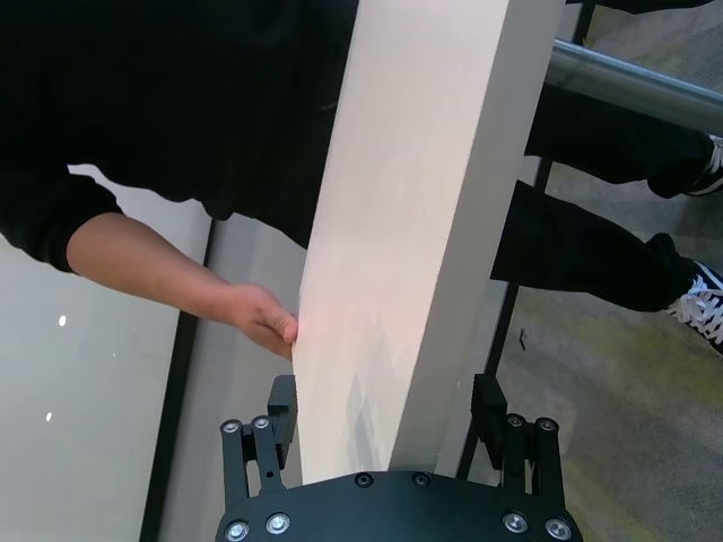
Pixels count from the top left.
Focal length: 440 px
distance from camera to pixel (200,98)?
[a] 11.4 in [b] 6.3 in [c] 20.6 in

c

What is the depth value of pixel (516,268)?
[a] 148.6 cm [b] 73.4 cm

b

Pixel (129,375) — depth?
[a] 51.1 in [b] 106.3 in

a

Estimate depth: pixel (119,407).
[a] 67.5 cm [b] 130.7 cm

b

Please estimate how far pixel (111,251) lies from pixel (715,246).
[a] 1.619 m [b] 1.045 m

b

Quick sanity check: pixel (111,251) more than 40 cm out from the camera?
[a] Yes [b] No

a

